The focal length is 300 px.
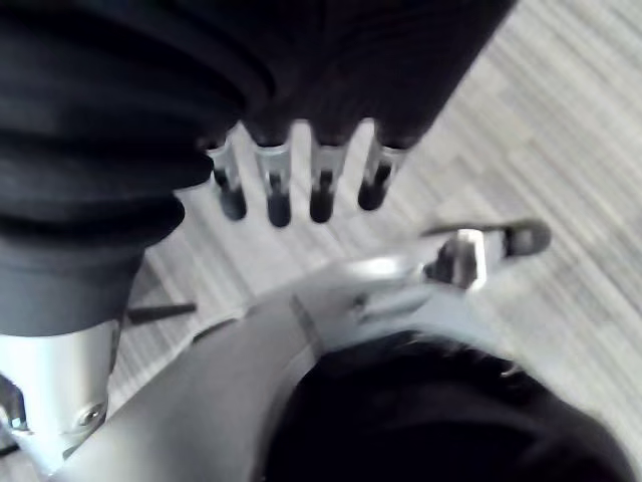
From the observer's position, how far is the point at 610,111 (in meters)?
0.494

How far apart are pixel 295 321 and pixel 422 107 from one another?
98 mm

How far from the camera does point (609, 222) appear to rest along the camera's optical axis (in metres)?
0.489

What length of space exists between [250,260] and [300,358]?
51.5cm

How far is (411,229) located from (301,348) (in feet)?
1.531

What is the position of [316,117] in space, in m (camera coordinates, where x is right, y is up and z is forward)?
(0.001, 0.035, 0.079)

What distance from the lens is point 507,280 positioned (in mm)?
513

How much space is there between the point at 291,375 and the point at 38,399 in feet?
0.371

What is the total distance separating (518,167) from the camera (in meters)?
0.513

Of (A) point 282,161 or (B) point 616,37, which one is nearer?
(A) point 282,161

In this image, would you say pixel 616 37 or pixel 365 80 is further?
pixel 616 37

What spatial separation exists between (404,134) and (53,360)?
15.3cm

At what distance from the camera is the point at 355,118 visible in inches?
3.34

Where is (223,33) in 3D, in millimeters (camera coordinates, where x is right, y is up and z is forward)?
(-11, 27, 37)

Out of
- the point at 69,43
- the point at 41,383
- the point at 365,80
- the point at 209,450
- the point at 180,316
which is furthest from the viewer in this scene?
the point at 180,316

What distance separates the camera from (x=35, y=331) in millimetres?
87

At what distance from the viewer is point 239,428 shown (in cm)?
9.6

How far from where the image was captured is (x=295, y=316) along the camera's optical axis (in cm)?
14.1

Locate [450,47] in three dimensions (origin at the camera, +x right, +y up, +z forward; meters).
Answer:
(0.028, 0.042, 0.062)

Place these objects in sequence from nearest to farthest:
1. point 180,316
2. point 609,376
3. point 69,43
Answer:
point 69,43, point 609,376, point 180,316

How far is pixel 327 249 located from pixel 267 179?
17.73 inches

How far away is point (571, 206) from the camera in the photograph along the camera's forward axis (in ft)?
1.635

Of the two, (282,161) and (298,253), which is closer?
(282,161)
